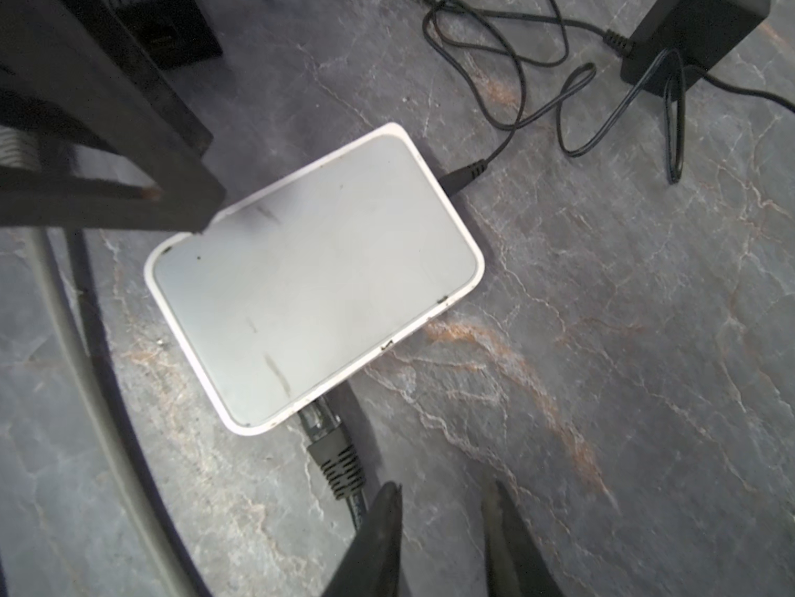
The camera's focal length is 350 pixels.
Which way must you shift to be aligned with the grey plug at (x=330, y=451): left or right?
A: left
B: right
A: left

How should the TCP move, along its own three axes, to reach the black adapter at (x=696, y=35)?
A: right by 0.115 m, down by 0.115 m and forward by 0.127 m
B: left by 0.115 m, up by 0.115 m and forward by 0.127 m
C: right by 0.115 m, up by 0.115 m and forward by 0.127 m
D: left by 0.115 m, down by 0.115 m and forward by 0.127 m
C: right by 0.115 m, up by 0.115 m and forward by 0.127 m

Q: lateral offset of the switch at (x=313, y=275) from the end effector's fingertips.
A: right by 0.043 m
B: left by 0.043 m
B: left by 0.043 m

